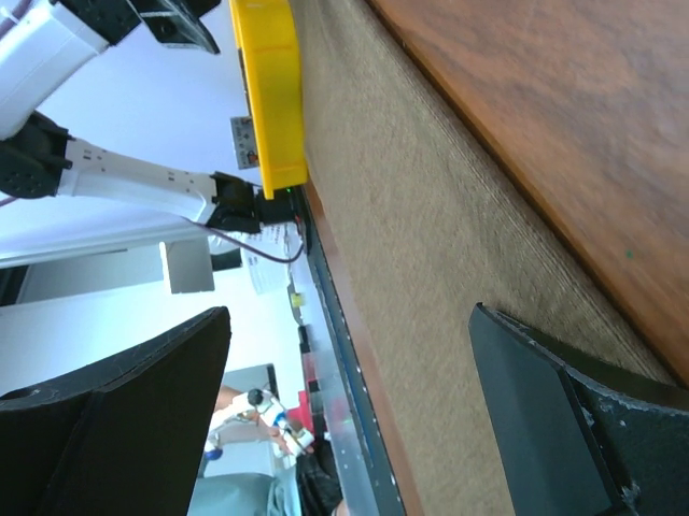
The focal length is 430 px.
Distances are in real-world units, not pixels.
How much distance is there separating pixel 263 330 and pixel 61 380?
2754mm

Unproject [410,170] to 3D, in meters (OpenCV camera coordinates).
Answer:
(0.027, -0.045, 0.202)

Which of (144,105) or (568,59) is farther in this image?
(144,105)

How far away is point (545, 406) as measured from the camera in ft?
0.307

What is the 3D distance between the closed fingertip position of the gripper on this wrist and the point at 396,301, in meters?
0.118

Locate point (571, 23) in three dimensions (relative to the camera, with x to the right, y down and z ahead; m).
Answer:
(0.049, -0.054, 0.094)

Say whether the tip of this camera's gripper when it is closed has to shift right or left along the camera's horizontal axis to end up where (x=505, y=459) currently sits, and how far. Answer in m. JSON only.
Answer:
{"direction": "right", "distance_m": 0.044}

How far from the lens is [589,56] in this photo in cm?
9.1

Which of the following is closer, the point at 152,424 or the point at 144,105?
the point at 152,424

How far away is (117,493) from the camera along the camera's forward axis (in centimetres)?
8.0

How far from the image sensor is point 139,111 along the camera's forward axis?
2.703 feet

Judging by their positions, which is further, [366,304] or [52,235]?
[52,235]

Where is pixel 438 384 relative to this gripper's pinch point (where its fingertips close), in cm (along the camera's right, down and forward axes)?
(4.5, 4.3, 6.7)

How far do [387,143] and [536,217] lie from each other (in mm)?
126

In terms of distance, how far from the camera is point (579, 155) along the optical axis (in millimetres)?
99

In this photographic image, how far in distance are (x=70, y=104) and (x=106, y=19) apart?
1.681ft

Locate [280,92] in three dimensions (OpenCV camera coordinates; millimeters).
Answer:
(-84, -198, 486)

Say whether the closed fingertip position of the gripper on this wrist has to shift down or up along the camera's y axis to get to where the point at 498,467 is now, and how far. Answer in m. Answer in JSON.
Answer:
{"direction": "down", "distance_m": 0.062}

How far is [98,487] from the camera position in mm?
74

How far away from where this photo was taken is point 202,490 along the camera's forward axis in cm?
117.0

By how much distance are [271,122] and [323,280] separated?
0.724 ft

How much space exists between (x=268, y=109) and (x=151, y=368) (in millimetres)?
453

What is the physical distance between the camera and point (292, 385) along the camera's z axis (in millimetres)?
2603

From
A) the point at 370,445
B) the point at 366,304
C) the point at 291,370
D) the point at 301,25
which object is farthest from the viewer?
the point at 291,370

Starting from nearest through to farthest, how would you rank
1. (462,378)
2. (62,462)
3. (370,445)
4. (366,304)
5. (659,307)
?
(62,462), (659,307), (462,378), (366,304), (370,445)

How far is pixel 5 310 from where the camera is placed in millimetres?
2786

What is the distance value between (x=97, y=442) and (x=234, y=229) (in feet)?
2.035
